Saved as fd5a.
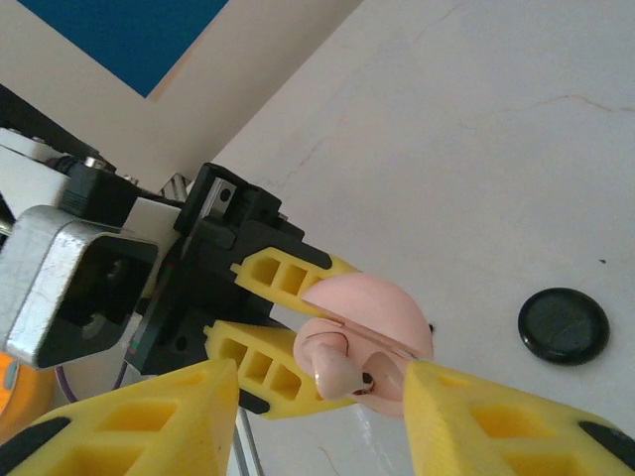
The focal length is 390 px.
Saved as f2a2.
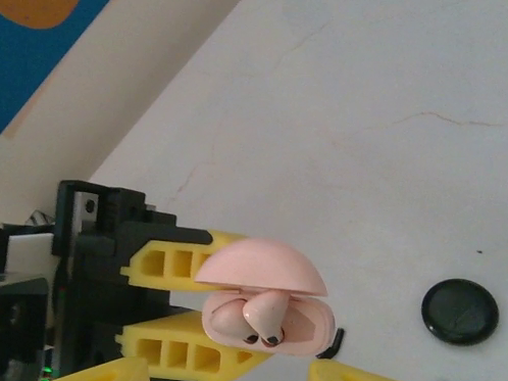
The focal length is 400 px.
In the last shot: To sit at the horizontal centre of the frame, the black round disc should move left.
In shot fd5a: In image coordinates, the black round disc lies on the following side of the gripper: right.
